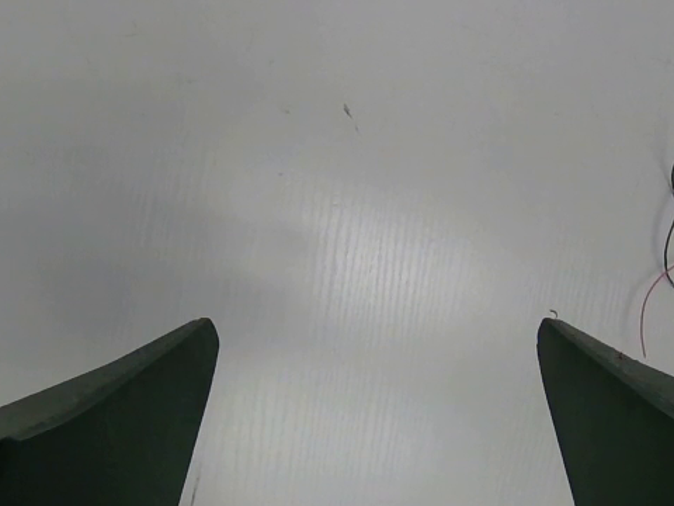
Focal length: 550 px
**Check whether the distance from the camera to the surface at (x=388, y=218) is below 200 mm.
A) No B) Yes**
A) No

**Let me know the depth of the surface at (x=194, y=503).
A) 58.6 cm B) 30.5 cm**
B) 30.5 cm

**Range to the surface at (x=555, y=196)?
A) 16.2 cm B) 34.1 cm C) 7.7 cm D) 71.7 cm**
B) 34.1 cm

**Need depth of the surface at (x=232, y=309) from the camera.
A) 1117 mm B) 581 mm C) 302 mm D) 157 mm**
C) 302 mm

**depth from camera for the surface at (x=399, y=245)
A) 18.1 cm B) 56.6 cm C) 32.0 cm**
C) 32.0 cm

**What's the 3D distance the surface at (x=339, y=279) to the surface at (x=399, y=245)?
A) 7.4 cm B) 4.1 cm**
B) 4.1 cm

